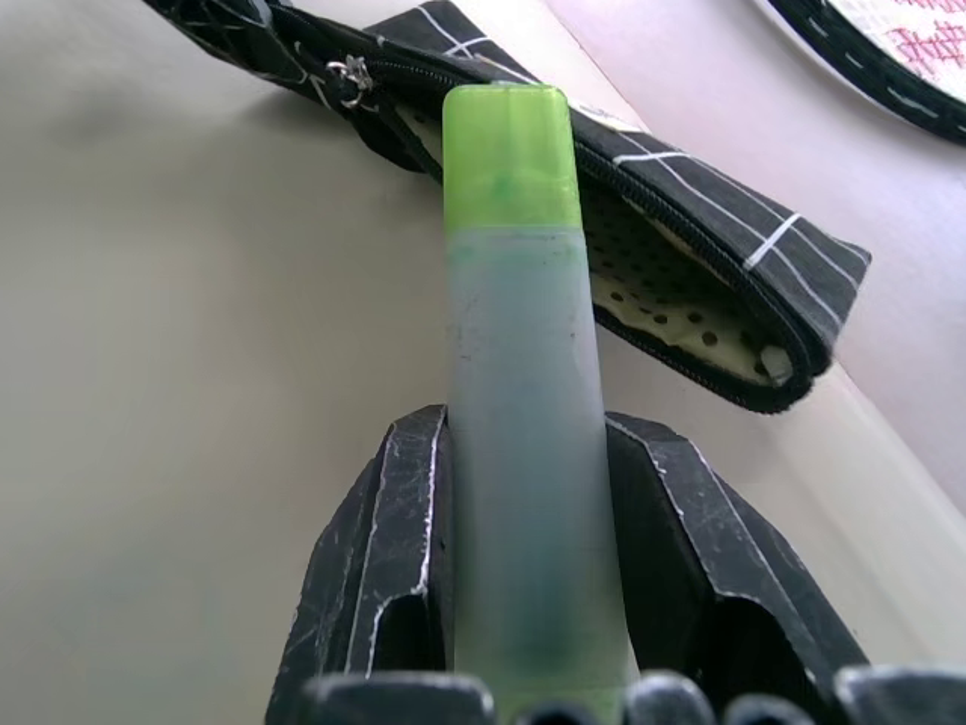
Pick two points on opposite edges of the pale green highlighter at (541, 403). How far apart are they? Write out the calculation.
Real size: about 2.3 cm
Edge pixels: (449, 405), (600, 402)
Size in the image = sqrt((600 - 449)^2 + (405 - 402)^2) = 151 px
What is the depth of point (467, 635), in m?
0.080
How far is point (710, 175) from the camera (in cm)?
16.7
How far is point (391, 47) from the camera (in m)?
0.158
